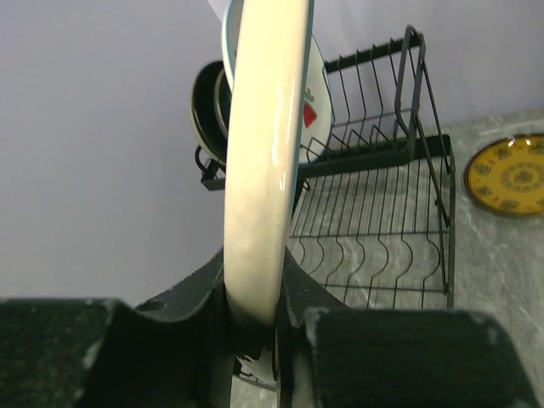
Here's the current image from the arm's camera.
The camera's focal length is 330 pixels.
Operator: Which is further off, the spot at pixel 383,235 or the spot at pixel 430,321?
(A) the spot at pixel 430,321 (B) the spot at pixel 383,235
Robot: (B) the spot at pixel 383,235
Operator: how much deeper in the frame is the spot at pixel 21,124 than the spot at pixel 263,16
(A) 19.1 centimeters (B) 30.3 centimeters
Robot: (B) 30.3 centimeters
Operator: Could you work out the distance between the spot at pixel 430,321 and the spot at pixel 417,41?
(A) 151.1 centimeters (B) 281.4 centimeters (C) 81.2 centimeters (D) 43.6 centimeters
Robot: (D) 43.6 centimeters
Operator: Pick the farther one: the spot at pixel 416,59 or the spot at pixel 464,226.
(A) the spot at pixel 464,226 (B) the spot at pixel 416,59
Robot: (A) the spot at pixel 464,226
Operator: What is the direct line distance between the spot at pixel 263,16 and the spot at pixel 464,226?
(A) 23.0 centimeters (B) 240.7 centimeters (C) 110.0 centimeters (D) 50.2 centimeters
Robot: (D) 50.2 centimeters
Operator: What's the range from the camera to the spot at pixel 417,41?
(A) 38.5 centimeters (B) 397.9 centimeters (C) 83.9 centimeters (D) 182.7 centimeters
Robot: (A) 38.5 centimeters
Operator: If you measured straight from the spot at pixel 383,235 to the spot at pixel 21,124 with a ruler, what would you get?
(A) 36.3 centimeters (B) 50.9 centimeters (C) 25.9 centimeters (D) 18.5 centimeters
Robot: (B) 50.9 centimeters
